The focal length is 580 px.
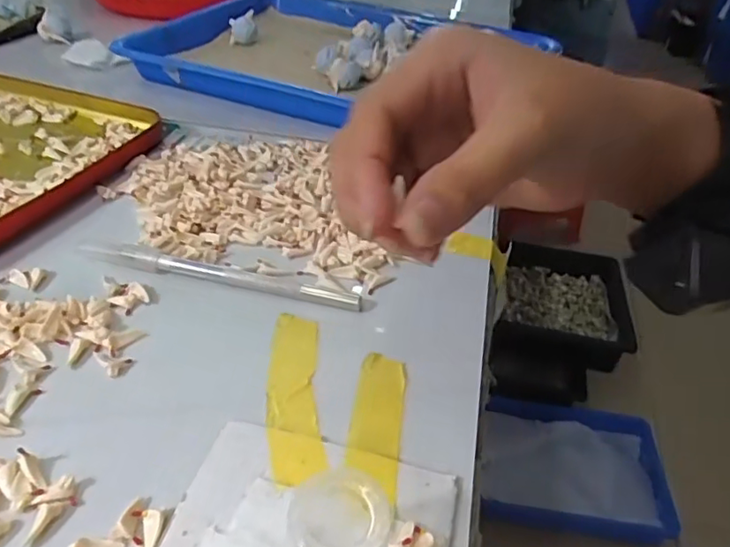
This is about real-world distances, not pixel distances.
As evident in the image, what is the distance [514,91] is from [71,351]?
0.206 metres

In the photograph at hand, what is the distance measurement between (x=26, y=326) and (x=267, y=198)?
5.69 inches

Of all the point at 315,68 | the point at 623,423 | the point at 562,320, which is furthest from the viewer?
the point at 562,320

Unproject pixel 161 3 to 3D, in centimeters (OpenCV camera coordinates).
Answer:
(-21.4, -28.5, 60.8)

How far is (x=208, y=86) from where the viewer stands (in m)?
0.462

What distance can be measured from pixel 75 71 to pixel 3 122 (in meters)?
0.123

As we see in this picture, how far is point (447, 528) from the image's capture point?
193 millimetres

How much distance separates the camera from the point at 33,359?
243 mm

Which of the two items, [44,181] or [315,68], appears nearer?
[44,181]

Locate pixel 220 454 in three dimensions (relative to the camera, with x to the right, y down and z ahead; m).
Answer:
(-0.053, 0.066, 0.211)

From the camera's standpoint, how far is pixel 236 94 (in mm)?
452

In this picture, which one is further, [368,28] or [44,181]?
[368,28]

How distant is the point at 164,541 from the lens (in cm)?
18.5

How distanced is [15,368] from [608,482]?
105.0 cm

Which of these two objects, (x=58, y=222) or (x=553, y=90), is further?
(x=58, y=222)

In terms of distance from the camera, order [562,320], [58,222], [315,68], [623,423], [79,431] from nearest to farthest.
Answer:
[79,431]
[58,222]
[315,68]
[623,423]
[562,320]

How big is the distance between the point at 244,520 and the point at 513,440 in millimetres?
990

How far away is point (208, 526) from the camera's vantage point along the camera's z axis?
188mm

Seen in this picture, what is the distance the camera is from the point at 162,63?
462 mm

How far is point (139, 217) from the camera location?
0.325 m

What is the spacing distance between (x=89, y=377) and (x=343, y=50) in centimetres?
37.8

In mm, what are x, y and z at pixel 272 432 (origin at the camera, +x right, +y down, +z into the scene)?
(-35, 60, 219)

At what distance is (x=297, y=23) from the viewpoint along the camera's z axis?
62.2cm
